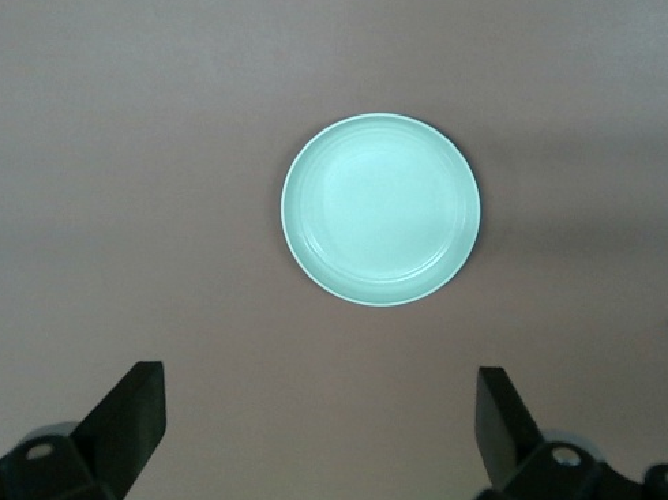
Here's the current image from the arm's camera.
the move, not forward, that aims the claw at the pale mint-green round plate located at (381, 194), in centimetres?
3.6 to the right; 2.6 up
how far forward must the claw go to be level with the pale mint-green round plate located at (381, 194)
Report lengths in centimetres. Digits only.
39.0
